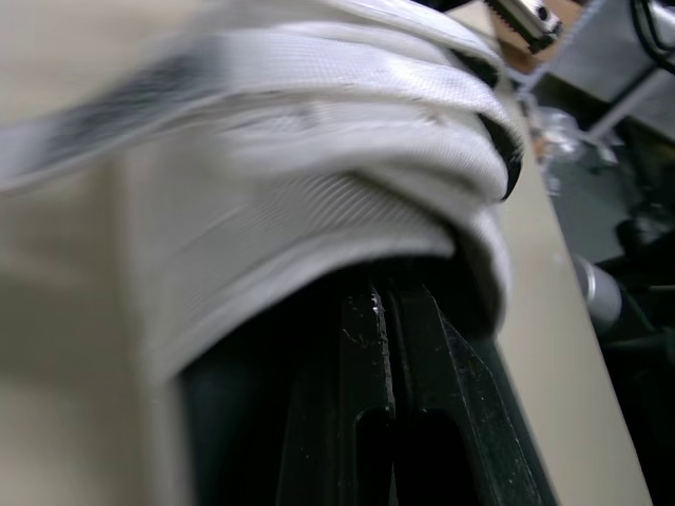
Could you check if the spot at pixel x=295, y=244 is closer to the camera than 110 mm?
Yes
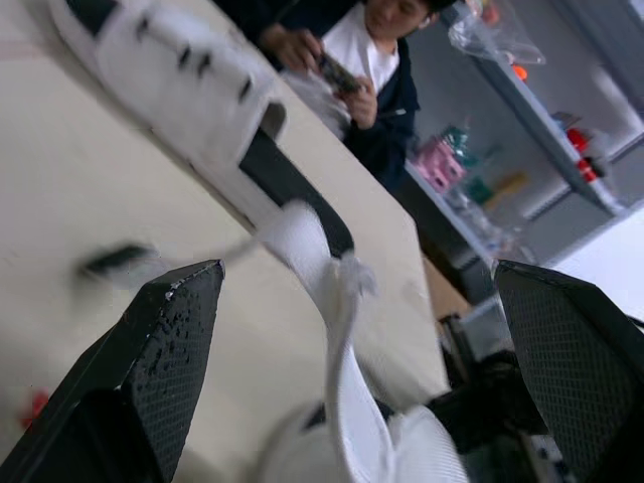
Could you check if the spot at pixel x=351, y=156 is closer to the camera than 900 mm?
Yes
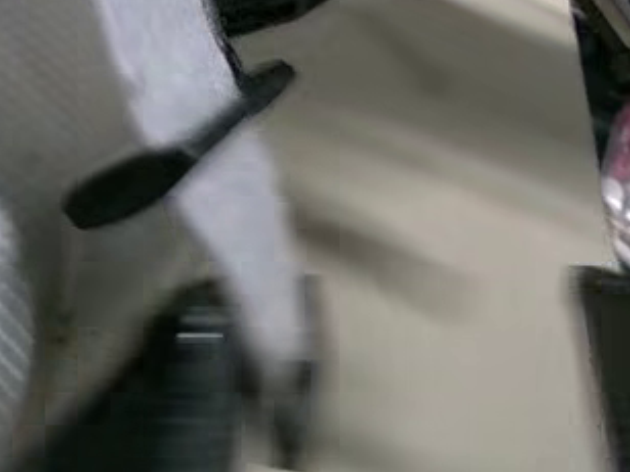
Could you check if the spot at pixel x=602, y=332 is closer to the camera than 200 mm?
Yes
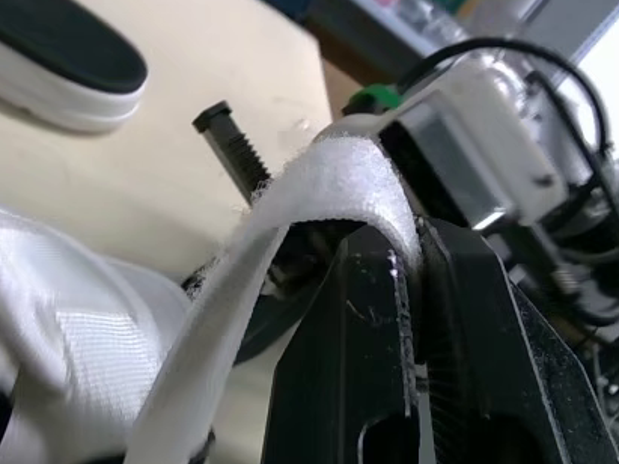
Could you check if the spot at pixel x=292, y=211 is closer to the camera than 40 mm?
No
